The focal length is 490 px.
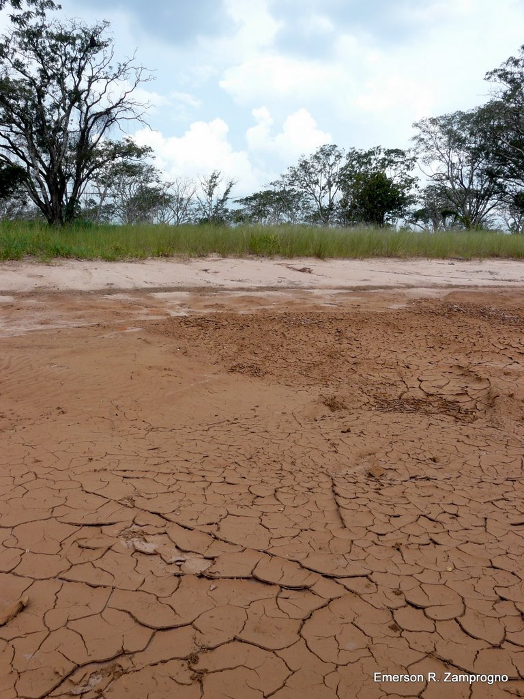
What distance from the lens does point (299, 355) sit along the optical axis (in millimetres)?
4574

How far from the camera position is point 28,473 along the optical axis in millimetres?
2566

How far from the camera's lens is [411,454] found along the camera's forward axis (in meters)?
2.90

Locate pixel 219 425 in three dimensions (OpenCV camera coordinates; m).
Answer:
(-0.28, 0.51, 3.26)

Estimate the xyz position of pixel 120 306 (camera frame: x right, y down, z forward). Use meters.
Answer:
(-1.65, -0.50, 5.71)

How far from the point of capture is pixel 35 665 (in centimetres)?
150

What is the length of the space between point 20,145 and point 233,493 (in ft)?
48.5

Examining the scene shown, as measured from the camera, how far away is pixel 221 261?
27.5ft

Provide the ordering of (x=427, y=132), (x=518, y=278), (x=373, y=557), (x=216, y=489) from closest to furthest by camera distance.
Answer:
(x=373, y=557) → (x=216, y=489) → (x=518, y=278) → (x=427, y=132)

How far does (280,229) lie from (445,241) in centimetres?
368

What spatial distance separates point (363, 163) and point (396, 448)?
22.4 m

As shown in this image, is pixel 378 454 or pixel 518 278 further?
pixel 518 278

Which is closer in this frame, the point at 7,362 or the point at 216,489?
the point at 216,489

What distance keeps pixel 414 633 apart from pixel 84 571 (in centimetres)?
123

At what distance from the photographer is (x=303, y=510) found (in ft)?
7.64

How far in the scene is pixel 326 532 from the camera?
2.17 m

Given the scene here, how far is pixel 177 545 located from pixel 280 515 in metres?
0.50

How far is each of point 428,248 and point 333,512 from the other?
28.9 feet

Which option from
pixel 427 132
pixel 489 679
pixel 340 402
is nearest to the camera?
pixel 489 679

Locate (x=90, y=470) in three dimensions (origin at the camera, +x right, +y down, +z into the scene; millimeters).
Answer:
(-913, 644, 2607)

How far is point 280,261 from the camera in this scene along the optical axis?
878 centimetres

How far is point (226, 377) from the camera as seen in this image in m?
4.12

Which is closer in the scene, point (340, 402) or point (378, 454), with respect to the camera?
point (378, 454)
